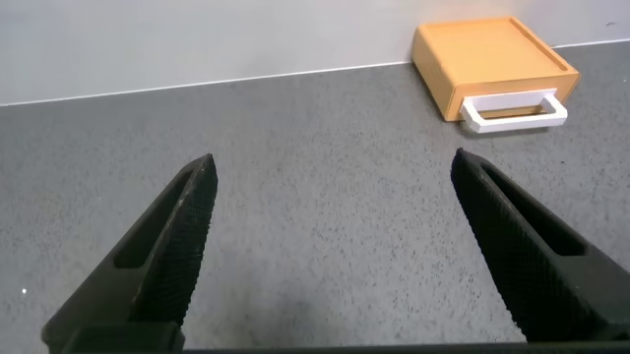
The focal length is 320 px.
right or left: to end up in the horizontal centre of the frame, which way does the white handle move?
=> left
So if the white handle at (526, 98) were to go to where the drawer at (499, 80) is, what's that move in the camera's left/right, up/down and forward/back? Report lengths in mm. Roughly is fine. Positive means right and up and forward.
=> [-55, 24, -20]
